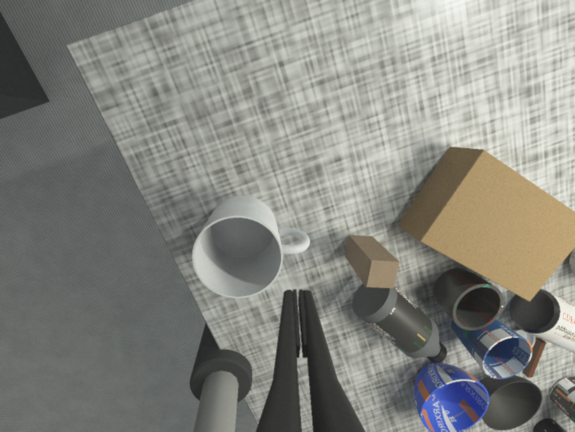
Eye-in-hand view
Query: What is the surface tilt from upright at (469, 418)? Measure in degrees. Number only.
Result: 6
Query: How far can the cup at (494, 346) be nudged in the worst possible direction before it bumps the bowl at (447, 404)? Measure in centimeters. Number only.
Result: 2.8
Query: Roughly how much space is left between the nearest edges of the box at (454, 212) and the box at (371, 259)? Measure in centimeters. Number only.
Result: 3.7
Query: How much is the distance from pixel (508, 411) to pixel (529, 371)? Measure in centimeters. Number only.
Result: 7.6
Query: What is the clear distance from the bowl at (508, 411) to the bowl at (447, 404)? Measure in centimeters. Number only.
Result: 0.7
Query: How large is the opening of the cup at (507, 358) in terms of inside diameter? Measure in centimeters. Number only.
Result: 6.5
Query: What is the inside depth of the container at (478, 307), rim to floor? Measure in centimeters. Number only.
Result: 4.8
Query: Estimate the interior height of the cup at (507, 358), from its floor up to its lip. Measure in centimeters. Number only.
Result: 7.3
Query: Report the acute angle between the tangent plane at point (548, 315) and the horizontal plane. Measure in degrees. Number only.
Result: 89
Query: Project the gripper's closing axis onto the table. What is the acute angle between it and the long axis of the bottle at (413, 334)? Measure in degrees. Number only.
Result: 41
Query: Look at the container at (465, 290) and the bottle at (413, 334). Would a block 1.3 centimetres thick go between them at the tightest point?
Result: yes
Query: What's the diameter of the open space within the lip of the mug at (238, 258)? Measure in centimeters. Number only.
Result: 8.5
